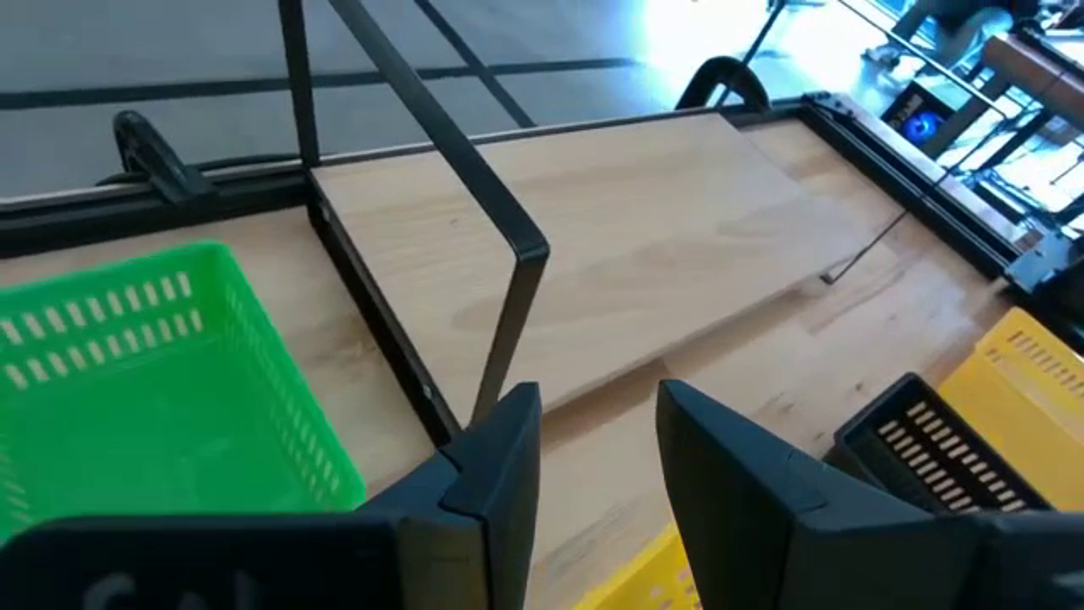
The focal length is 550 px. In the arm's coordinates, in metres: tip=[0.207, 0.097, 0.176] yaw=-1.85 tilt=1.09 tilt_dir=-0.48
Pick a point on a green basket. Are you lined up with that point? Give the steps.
Green basket: at (163, 422)
Spot straight below the gripper: below the picture
Error right in the picture ≈ -0.137 m
Error up in the picture ≈ 0.074 m
Picture right, in the arm's axes = (cos(yaw), sin(yaw)) = (cos(-1.85), sin(-1.85)) = (-0.276, -0.961)
Picture up, in the arm's axes = (-sin(yaw), cos(yaw)) = (0.961, -0.276)
Move = error right × picture right + error up × picture up = -0.137 × (-0.276, -0.961) + 0.074 × (0.961, -0.276) = (0.109, 0.111) m
Goal = tip + move = (0.207, 0.097) + (0.109, 0.111) = (0.316, 0.208) m
Distance to move = √(0.109² + 0.111²) = 0.156 m
Lined up (within 0.02 m)? 0.156 ≥ 0.02, so no
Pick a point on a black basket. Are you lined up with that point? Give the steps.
Black basket: at (908, 448)
Spot straight below the gripper: below the picture
Error right in the picture ≈ 0.321 m
Error up in the picture ≈ 0.118 m
Picture right, in the arm's axes = (cos(yaw), sin(yaw)) = (cos(-1.85), sin(-1.85)) = (-0.276, -0.961)
Picture up, in the arm's axes = (-sin(yaw), cos(yaw)) = (0.961, -0.276)
Move = error right × picture right + error up × picture up = 0.321 × (-0.276, -0.961) + 0.118 × (0.961, -0.276) = (0.025, -0.341) m
Goal = tip + move = (0.207, 0.097) + (0.025, -0.341) = (0.232, -0.244) m
Distance to move = √(0.025² + (-0.341)²) = 0.342 m
Lined up (within 0.02 m)? 0.342 ≥ 0.02, so no
